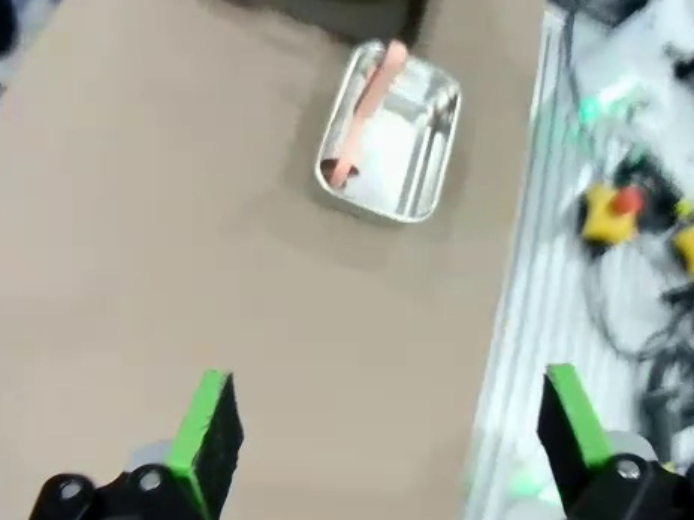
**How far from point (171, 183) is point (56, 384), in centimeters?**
Estimated: 22.9 centimeters.

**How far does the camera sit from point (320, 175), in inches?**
Close to 19.8 inches.

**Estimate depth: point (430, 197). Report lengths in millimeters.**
Point (430, 197) sits about 541 millimeters away.

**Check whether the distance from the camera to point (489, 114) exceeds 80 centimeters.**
no

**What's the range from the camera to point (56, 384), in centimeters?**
Its depth is about 45.5 centimeters.

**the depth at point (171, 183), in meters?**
0.522 meters or so.

